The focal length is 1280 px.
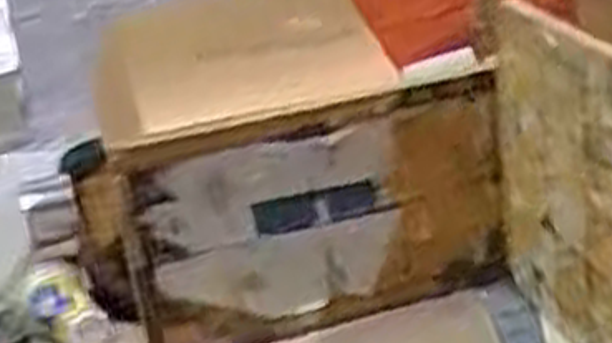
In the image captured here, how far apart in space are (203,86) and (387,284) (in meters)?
0.310

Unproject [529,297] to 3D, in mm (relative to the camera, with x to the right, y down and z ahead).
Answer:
(210, 118, 1200)

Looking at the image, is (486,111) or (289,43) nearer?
(486,111)

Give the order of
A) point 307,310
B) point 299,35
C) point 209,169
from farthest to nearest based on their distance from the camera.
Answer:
1. point 299,35
2. point 307,310
3. point 209,169

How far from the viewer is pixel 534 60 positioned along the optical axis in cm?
107.6

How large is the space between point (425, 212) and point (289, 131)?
0.161 metres

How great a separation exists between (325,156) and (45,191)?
38.9 centimetres

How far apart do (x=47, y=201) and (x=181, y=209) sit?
1.090 feet

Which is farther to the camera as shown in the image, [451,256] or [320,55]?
[320,55]

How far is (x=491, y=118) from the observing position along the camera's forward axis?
119.8cm

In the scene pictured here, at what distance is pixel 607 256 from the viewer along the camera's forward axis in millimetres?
1048

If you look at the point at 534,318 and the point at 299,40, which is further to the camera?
the point at 299,40

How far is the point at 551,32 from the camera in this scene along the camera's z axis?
103.9cm

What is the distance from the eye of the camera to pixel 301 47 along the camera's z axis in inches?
54.62

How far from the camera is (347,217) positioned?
3.876ft

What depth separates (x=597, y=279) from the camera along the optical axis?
1.062m

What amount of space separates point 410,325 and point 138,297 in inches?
10.02

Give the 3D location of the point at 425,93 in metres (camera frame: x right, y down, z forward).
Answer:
(0.108, -0.070, 1.156)

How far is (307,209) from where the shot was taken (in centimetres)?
115.8

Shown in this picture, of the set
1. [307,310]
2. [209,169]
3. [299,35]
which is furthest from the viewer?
[299,35]

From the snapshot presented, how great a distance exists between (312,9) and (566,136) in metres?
0.420

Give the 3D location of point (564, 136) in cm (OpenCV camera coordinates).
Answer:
(21.7, -2.9, 106.6)

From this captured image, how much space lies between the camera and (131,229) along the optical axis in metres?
1.143
